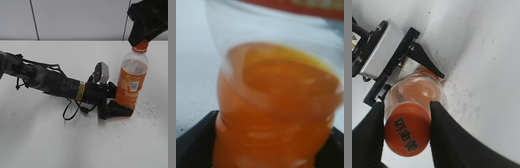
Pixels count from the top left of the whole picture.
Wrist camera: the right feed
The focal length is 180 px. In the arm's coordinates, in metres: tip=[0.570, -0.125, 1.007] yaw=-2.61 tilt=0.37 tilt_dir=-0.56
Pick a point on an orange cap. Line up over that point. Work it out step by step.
Orange cap: at (408, 133)
Spot straight below the gripper: (408, 116)
Gap right in the picture: about 0.003 m
Gap up in the picture: about -0.003 m
Picture right, in the arm's axes = (cos(yaw), sin(yaw)) = (cos(-2.61), sin(-2.61)) = (-0.862, -0.507)
Picture up, in the arm's axes = (-sin(yaw), cos(yaw)) = (0.507, -0.862)
Move = gap right * picture right + gap up * picture up = 0.003 * (-0.862, -0.507) + (-0.003) * (0.507, -0.862) = (-0.004, 0.001) m
Target = tip + move = (0.570, -0.125) + (-0.004, 0.001) = (0.566, -0.124) m
Distance to move = sqrt((-0.004)^2 + 0.001^2) = 0.004 m
Already lined up (within 0.02 m)? 0.004 < 0.02, so yes
